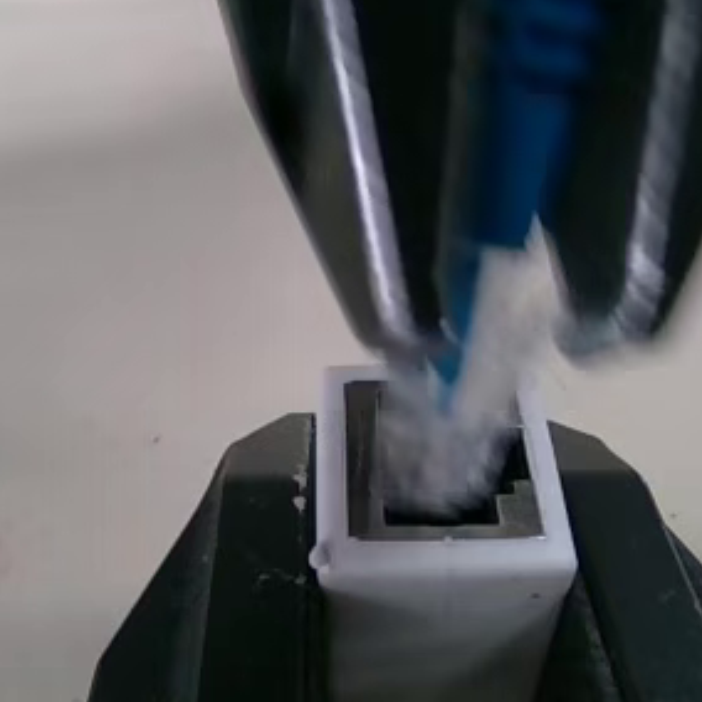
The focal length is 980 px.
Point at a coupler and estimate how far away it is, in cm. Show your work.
Pixel: (433, 631)
Endpoints: (318, 581), (565, 593)
Span in the image = √((565 − 318)² + (593 − 581)²) = 247 px
Actual span ≈ 1.8 cm
Distance from the camera = focal length × actual span / span in the image = 980 × 1.8 / 247 = 7.1 cm
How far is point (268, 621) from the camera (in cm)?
6.4
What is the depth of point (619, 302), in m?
0.058
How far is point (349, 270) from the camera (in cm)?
6.0
